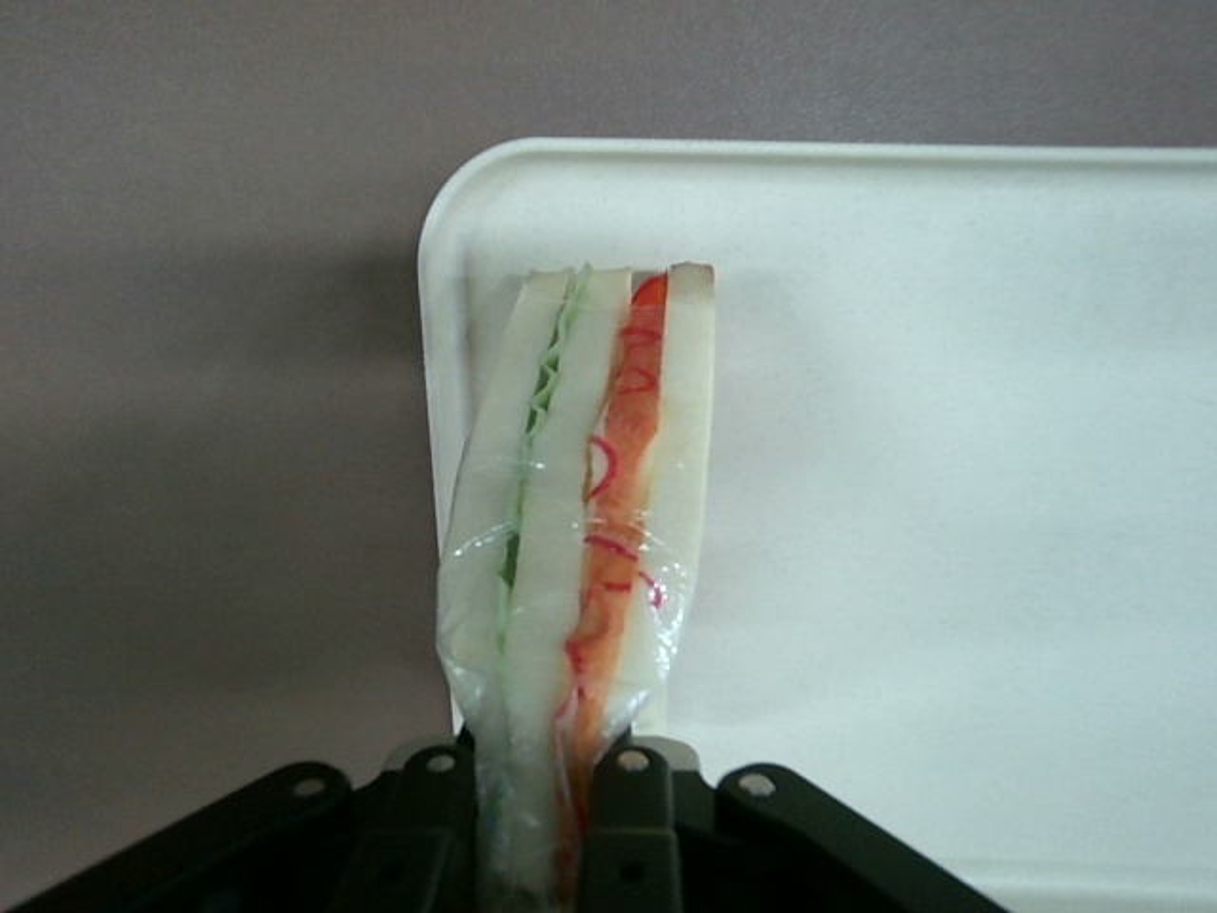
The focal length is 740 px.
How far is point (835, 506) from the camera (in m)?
0.228
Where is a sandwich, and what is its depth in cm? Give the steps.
Position in the image: (580, 514)
Edges: (439, 567), (688, 600)
Size in pixels = sqrt((688 - 439)^2 + (600 - 567)^2) = 251 px
Physical size ≈ 4.6 cm
Depth = focal length * physical size / size in pixels = 740 * 4.6 / 251 = 13.6 cm
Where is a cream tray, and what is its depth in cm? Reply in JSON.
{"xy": [951, 476], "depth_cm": 22.4}
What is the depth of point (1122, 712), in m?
0.252
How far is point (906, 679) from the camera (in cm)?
25.0
